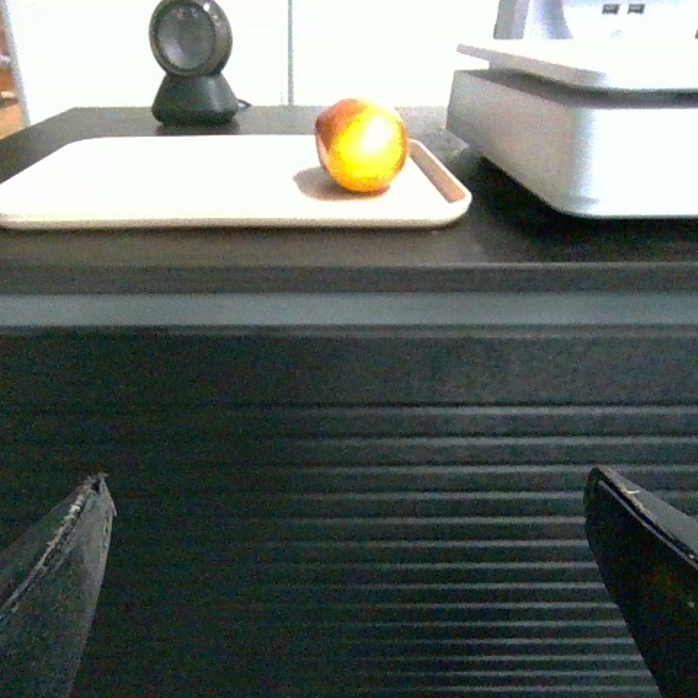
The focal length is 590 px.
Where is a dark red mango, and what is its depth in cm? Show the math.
Location: (359, 144)
Opposite edges: (362, 99), (362, 192)
Size in the image = 192 - 99 = 93 px
Physical size: about 6.6 cm
Depth = focal length * physical size / size in the image = 590 * 6.6 / 93 = 41.9 cm
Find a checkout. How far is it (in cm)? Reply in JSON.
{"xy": [279, 422], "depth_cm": 34.4}
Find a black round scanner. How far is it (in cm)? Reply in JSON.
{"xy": [192, 57], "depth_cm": 65.9}
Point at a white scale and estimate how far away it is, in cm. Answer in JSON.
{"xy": [599, 133], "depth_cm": 29.6}
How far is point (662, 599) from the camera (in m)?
0.081
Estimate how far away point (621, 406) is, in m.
0.338
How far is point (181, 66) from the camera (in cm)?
66.4
